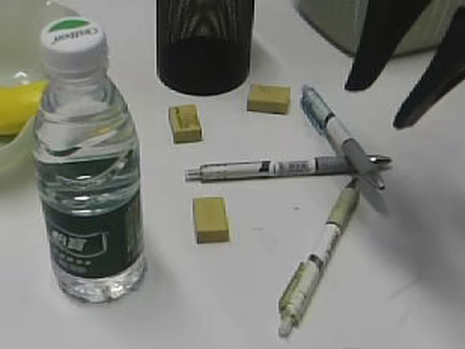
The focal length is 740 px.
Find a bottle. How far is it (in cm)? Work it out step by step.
Position in the image: (88, 142)
Edges: (35, 163), (138, 156)
Size in pixels = √((138 − 35)² + (163 − 156)²) = 103 px
True size ≈ 5.3 cm
Distance from the camera = focal length × true size ÷ size in pixels = 740 × 5.3 ÷ 103 = 38.1 cm
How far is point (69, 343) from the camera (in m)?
0.435
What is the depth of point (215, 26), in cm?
55.6
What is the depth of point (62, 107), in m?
0.359
